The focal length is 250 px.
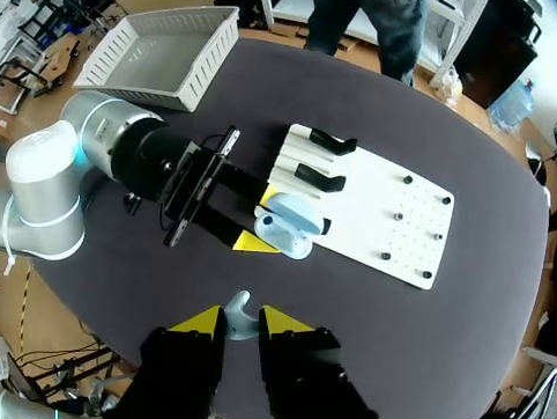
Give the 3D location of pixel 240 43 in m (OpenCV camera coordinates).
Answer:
(-0.067, -0.349, 0.422)

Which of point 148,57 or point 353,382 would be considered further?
point 148,57

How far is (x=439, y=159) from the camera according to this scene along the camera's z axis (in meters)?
0.351

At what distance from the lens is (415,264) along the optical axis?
1.045 ft

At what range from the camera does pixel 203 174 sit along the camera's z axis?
219 mm

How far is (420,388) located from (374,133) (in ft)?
1.440

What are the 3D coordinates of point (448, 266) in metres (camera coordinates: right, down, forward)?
(0.280, 0.086, 0.318)

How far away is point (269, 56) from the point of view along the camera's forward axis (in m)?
0.410

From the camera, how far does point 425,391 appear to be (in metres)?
0.278

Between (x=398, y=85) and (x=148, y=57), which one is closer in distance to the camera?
(x=398, y=85)

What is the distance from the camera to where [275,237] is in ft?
0.629

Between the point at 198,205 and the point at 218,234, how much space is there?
0.036 m

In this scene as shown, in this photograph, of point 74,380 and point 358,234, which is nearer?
point 358,234

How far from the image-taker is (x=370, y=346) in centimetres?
30.7

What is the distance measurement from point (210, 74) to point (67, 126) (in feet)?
0.889

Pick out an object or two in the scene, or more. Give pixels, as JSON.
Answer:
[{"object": "small pale blue earbud", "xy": [238, 302]}]

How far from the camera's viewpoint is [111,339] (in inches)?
12.94

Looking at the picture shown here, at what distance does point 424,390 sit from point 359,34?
1642 millimetres
